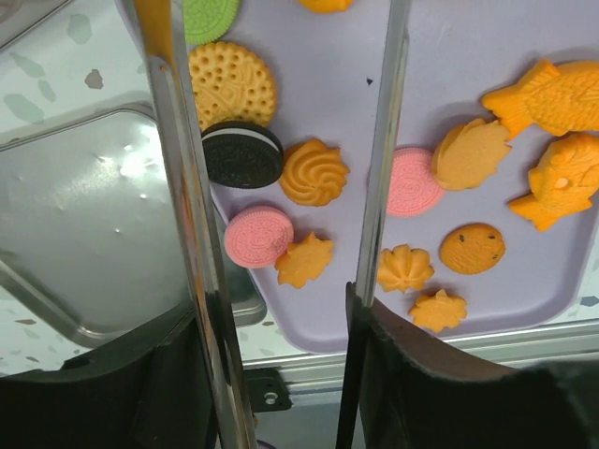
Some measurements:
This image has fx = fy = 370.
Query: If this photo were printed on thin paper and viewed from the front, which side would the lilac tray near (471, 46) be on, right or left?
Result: Right.
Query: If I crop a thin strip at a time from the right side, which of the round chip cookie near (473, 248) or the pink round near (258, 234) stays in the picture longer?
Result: The pink round.
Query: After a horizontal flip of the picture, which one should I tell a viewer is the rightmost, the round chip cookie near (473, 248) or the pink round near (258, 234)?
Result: The pink round.
